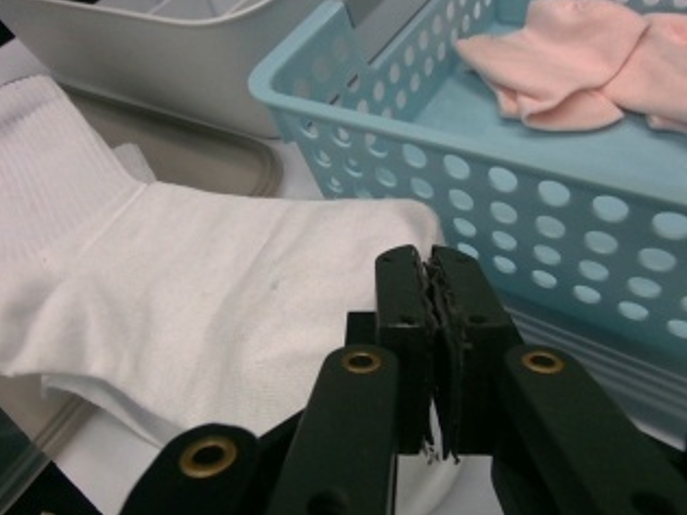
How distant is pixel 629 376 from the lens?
157mm

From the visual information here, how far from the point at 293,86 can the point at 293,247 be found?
6.8cm

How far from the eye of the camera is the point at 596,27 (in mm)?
238

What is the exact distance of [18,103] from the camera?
0.777 ft

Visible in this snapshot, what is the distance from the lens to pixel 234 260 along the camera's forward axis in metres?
0.176

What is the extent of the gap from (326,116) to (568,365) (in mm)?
113

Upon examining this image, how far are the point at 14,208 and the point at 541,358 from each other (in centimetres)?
22.7

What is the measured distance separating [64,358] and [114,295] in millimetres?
27

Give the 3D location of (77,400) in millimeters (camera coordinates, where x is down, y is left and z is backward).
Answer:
(60, 111, -206)

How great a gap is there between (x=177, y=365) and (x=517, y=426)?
0.126m

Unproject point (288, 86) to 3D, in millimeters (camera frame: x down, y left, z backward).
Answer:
(-65, 20, -183)

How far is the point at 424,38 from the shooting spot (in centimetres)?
24.4

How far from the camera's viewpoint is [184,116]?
0.322 meters

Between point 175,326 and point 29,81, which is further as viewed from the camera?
point 29,81

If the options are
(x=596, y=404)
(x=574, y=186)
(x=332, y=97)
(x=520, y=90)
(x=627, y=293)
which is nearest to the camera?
(x=596, y=404)

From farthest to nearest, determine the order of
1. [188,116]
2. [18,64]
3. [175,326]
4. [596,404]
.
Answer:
[18,64] > [188,116] > [175,326] > [596,404]

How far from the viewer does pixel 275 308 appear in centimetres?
13.9

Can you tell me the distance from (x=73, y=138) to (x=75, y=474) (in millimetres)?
148

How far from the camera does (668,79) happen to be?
0.672ft

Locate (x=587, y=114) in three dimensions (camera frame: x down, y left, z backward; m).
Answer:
(-0.070, -0.120, -0.223)

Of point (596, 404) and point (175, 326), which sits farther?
point (175, 326)

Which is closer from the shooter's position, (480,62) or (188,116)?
(480,62)

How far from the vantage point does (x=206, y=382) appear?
0.144m
